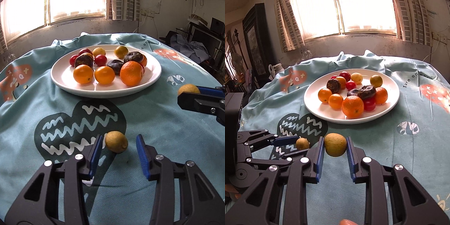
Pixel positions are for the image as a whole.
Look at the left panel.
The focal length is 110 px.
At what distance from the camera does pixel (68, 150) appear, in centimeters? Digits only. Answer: 12.7
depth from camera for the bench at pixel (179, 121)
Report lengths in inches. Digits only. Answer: 5.8
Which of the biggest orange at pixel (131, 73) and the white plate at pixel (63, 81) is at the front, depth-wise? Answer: biggest orange
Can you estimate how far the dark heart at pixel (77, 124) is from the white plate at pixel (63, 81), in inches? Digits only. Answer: 4.3
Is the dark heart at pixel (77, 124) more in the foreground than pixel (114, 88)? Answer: Yes
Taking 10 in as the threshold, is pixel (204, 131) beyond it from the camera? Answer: No
